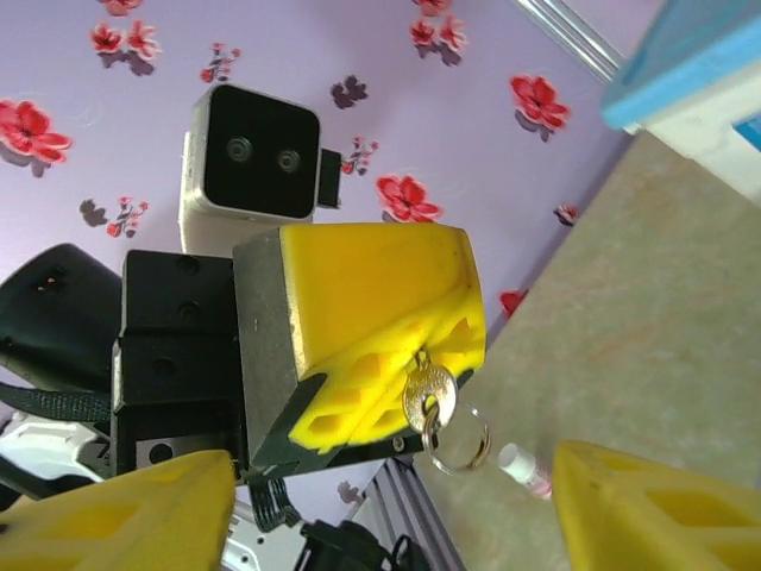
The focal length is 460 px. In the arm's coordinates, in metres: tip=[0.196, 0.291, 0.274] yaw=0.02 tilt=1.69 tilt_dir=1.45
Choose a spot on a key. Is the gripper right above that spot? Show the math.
Key: at (426, 393)
Going straight down, the gripper lands at: (392, 467)
Gap right in the picture ≈ 0.013 m
Gap up in the picture ≈ 0.010 m
Picture right, in the arm's axes = (cos(yaw), sin(yaw)) = (cos(0.02), sin(0.02)) = (1.000, 0.020)
Picture up, in the arm's axes = (-sin(yaw), cos(yaw)) = (-0.020, 1.000)
Move = gap right × picture right + gap up × picture up = 0.013 × (1.000, 0.020) + 0.010 × (-0.020, 1.000) = (0.013, 0.010) m
Goal = tip + move = (0.196, 0.291) + (0.013, 0.010) = (0.209, 0.301) m
Distance to move = √(0.013² + 0.010²) = 0.016 m
Lined up (within 0.02 m)? 0.016 < 0.02, so yes
